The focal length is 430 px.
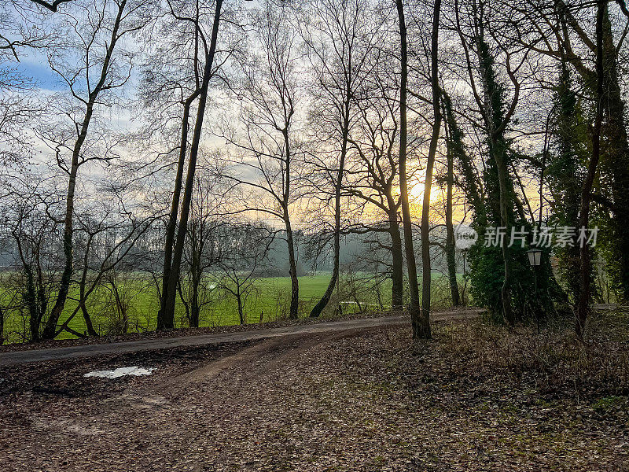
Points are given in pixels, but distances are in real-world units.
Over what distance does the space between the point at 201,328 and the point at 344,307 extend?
8383mm

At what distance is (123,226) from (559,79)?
50.6 ft

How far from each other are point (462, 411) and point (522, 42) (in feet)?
17.7

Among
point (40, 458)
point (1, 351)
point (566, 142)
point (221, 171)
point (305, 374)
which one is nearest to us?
point (40, 458)

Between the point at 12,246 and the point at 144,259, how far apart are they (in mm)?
4975

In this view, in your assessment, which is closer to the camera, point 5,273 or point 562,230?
point 5,273

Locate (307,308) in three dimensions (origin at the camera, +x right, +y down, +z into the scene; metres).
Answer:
(-0.32, 3.43, 20.50)

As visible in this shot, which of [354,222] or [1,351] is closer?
[1,351]

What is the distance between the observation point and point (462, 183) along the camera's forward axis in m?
15.0

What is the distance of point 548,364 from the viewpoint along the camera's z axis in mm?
7109

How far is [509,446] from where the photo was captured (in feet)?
15.5

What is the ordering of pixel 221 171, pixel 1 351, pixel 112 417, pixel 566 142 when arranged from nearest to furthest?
1. pixel 112 417
2. pixel 1 351
3. pixel 566 142
4. pixel 221 171

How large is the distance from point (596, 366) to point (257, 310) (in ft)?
102

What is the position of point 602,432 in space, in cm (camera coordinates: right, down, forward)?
(326, 222, 492)

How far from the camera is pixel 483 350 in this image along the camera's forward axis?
861cm

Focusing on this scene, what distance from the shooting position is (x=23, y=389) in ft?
23.9

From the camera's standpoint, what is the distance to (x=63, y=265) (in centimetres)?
1304

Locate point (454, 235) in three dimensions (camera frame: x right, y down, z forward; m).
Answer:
(6.81, -0.02, 21.20)

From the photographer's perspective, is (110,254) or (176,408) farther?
(110,254)

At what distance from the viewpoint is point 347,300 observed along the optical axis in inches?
808

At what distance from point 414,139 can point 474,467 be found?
631 inches

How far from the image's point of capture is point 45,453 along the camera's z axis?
4.98 meters

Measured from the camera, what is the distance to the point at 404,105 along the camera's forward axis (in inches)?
416
